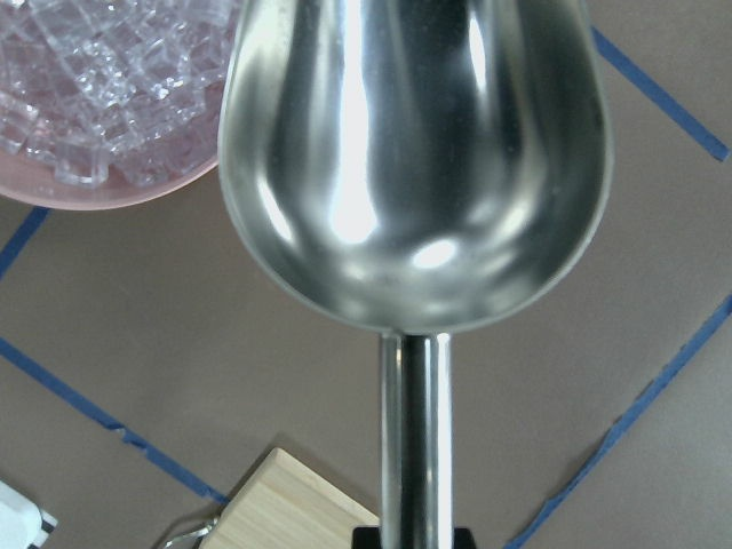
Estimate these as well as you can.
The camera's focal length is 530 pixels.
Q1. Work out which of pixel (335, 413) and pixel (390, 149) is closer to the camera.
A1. Pixel (390, 149)

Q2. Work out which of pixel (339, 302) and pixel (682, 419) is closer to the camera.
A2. Pixel (339, 302)

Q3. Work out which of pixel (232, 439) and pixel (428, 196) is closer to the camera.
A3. Pixel (428, 196)

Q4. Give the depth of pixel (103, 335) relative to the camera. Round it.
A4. Approx. 35 centimeters

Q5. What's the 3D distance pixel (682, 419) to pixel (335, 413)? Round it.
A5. Approx. 24 centimeters

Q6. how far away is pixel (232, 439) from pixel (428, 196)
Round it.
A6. Approx. 29 centimeters

